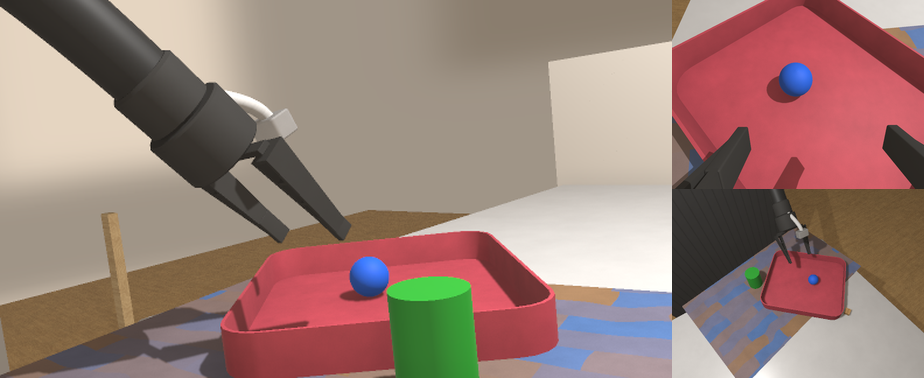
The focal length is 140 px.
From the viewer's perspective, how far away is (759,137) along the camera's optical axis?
0.554 feet

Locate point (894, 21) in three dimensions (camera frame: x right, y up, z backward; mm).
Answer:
(191, 145, -278)

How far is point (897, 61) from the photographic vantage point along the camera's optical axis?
221 millimetres

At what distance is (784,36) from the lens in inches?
9.27

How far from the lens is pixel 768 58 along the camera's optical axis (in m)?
0.22

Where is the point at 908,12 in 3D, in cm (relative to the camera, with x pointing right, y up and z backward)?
(22.8, 17.0, -29.2)

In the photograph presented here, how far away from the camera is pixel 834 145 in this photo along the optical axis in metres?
0.17

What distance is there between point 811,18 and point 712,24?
0.567 ft

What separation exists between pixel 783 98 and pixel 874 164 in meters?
0.14

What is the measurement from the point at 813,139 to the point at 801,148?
18mm

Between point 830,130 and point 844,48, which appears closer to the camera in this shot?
point 830,130

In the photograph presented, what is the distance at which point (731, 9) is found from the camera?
0.845ft

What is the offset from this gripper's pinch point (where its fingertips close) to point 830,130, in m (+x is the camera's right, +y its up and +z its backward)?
(0.030, -0.018, -0.087)

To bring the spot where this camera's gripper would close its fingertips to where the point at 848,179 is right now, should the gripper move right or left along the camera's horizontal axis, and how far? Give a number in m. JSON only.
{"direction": "right", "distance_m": 0.045}

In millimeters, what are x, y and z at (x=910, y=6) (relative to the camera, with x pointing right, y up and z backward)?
(239, 187, -301)

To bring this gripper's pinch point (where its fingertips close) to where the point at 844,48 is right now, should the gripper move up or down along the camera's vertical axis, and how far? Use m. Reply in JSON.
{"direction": "up", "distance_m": 0.105}

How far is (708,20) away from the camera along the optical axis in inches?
9.56

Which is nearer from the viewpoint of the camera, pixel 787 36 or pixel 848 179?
pixel 848 179

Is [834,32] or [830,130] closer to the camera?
[830,130]

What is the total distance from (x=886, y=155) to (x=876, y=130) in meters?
0.03

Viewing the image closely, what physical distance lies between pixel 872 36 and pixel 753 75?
0.641 ft

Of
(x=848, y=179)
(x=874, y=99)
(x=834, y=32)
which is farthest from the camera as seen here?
(x=834, y=32)

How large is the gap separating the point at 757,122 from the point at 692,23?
0.21m

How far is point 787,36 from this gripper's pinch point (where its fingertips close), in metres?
0.20

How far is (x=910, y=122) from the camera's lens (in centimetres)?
19.1

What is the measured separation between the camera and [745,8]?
0.26 metres

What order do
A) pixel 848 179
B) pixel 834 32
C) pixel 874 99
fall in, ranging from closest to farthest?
pixel 848 179
pixel 874 99
pixel 834 32
